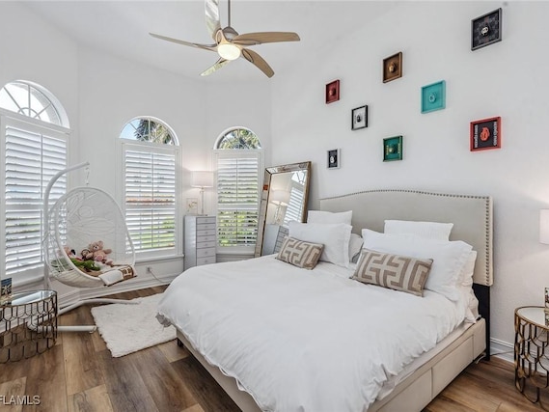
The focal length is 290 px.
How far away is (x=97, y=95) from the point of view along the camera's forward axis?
13.0ft

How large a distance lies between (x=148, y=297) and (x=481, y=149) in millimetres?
4012

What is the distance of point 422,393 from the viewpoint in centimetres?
164

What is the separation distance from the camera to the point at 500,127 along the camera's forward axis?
2259 millimetres

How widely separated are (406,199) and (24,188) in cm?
386

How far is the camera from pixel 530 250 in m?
2.13

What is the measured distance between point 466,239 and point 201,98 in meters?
4.25

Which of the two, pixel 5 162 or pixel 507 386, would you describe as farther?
pixel 5 162

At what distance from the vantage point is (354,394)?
1.17 meters

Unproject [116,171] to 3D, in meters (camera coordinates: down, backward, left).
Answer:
(-0.48, -4.12, 2.20)

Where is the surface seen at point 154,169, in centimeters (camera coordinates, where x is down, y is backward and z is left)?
(-55, -444, 180)

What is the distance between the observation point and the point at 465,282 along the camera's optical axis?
7.15ft

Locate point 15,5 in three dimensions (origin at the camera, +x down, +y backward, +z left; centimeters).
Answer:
(-200, -297, 257)

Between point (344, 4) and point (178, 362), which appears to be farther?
point (344, 4)

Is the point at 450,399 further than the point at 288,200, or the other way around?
the point at 288,200

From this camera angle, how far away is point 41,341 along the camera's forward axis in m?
2.65

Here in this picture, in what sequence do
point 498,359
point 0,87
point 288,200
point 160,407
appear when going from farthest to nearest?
point 288,200 → point 0,87 → point 498,359 → point 160,407

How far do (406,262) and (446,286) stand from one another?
0.30 m

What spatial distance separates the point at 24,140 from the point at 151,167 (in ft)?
5.02

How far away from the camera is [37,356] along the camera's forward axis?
242 centimetres

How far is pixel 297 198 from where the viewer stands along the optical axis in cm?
402

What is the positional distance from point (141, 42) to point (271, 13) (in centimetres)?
180

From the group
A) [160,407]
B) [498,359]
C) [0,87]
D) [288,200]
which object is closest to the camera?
[160,407]
